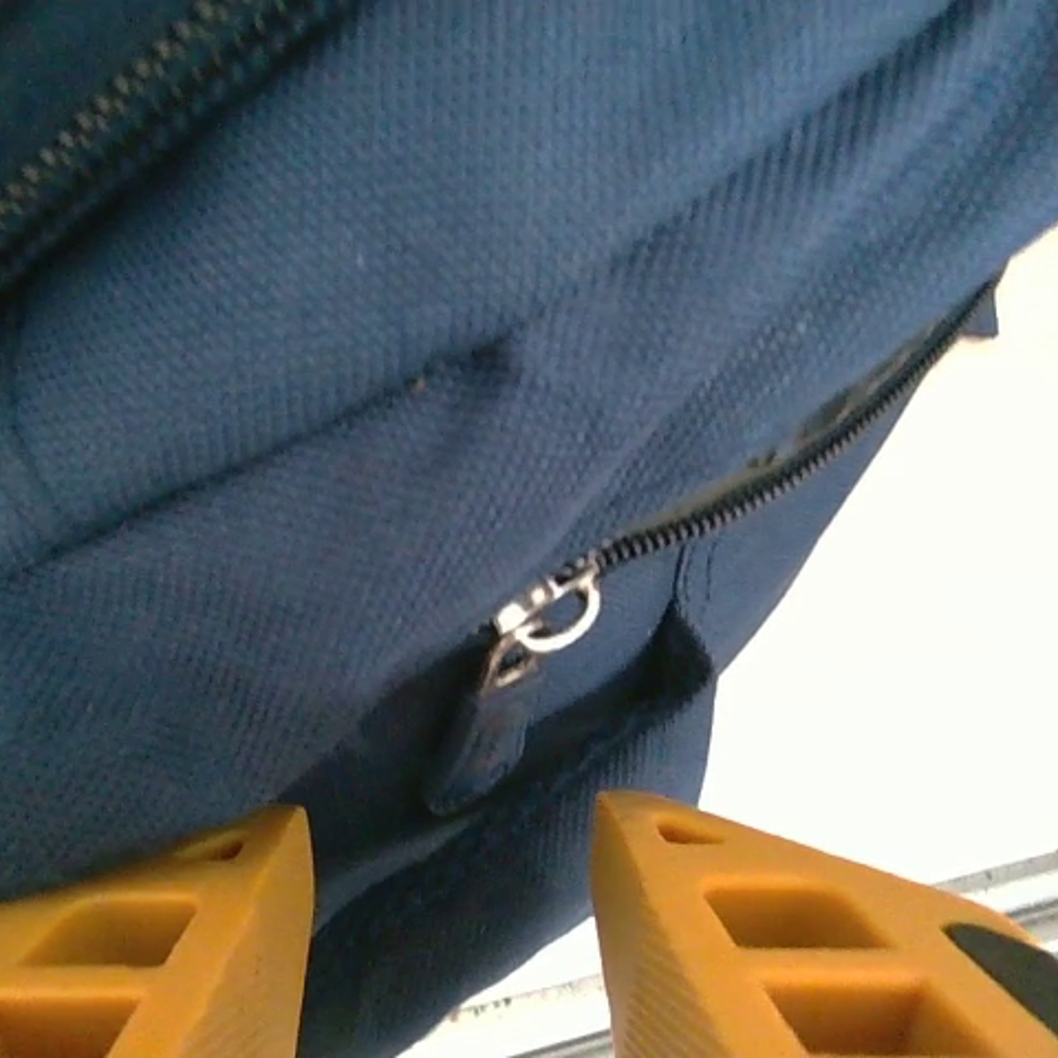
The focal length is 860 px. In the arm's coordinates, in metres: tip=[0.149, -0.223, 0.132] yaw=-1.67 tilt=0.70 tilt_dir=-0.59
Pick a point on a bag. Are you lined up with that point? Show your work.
Bag: pixel (329, 406)
Going straight down, the gripper lands at: (416, 822)
Error right in the image ≈ -0.023 m
Error up in the image ≈ 0.037 m
Image right, in the arm's axes = (cos(yaw), sin(yaw)) = (cos(-1.67), sin(-1.67)) = (-0.099, -0.995)
Image up, in the arm's axes = (-sin(yaw), cos(yaw)) = (0.995, -0.099)
Move = error right · image right + error up · image up = -0.023 · (-0.099, -0.995) + 0.037 · (0.995, -0.099) = (0.039, 0.019) m
New position = tip + move = (0.149, -0.223) + (0.039, 0.019) = (0.188, -0.204) m
Length of the move = √(0.039² + 0.019²) = 0.043 m
Lined up (within 0.02 m)? 0.043 ≥ 0.02, so no
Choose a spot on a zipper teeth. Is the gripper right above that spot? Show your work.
Zipper teeth: pixel (159, 89)
Going straight down, the gripper lands at: (416, 822)
Error right in the image ≈ -0.035 m
Error up in the image ≈ 0.054 m
Image right, in the arm's axes = (cos(yaw), sin(yaw)) = (cos(-1.67), sin(-1.67)) = (-0.099, -0.995)
Image up, in the arm's axes = (-sin(yaw), cos(yaw)) = (0.995, -0.099)
Move = error right · image right + error up · image up = -0.035 · (-0.099, -0.995) + 0.054 · (0.995, -0.099) = (0.057, 0.029) m
New position = tip + move = (0.149, -0.223) + (0.057, 0.029) = (0.206, -0.194) m
Length of the move = √(0.057² + 0.029²) = 0.064 m
Lined up (within 0.02 m)? 0.064 ≥ 0.02, so no
